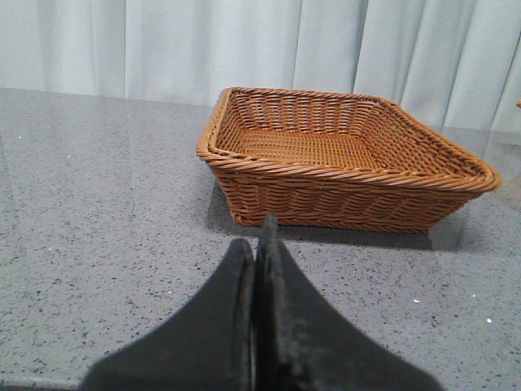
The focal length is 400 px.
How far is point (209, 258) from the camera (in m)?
0.290
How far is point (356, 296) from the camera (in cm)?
26.5
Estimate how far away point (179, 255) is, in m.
0.291
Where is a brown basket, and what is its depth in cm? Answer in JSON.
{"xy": [396, 178], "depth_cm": 29.2}
